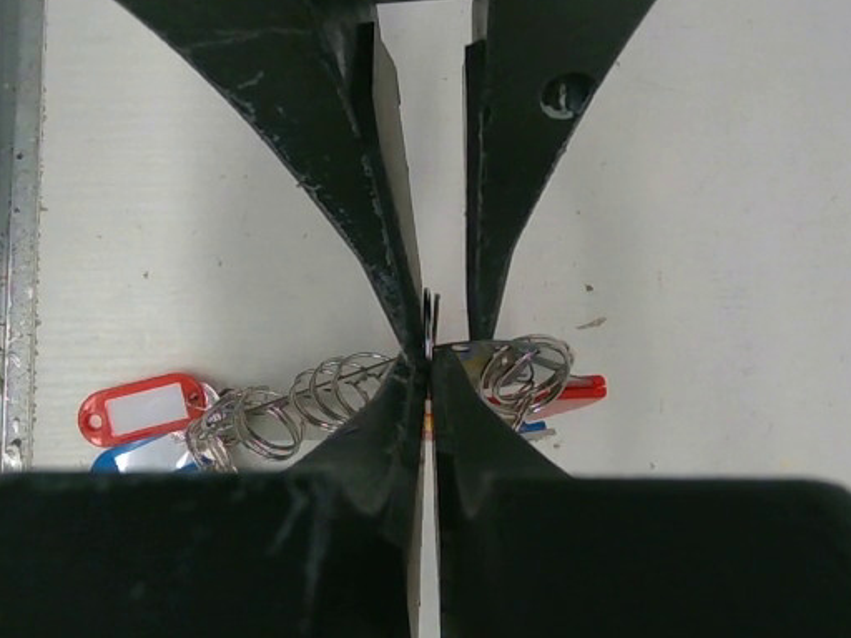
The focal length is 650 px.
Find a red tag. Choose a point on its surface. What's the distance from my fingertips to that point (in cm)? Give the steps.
Where the fingertips would meet: at (429, 362), depth ≈ 14.9 cm
Red tag: at (155, 406), depth ≈ 25.3 cm
Ahead = object depth − fingertip depth = 25.3 − 14.9 = 10.4 cm
Right of the fingertips ≈ -10.9 cm
Down from the fingertips ≈ 3.0 cm
Total distance = √(ahead² + right² + down²) = √(10.4² + (-10.9)² + 3.0²) = 15.4 cm
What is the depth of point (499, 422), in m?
0.099
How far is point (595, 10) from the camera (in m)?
0.073
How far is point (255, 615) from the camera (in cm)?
3.0
